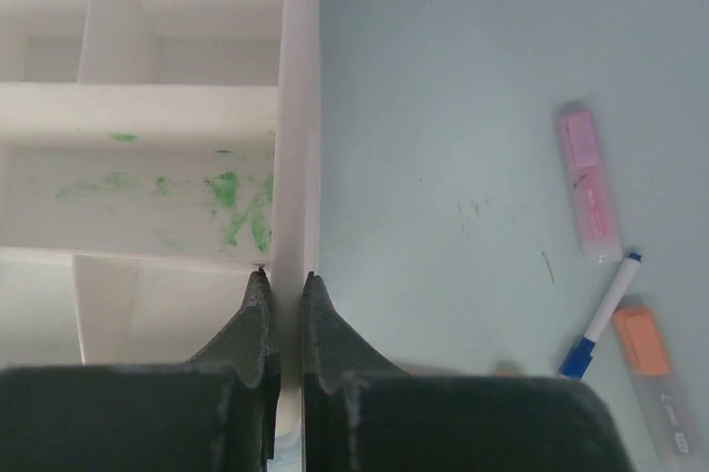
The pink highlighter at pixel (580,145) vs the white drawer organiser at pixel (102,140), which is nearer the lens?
Checking the pink highlighter at pixel (580,145) against the white drawer organiser at pixel (102,140), the one with less depth is the white drawer organiser.
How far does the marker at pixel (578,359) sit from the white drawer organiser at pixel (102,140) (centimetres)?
The marker at pixel (578,359) lies at a distance from the white drawer organiser at pixel (102,140) of about 35.1 centimetres.
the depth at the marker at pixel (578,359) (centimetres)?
From the viewpoint of this photo, the marker at pixel (578,359) is 31.4 centimetres away.
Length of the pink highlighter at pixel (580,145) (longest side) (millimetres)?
Tip to tip, the pink highlighter at pixel (580,145) measures about 116 millimetres.
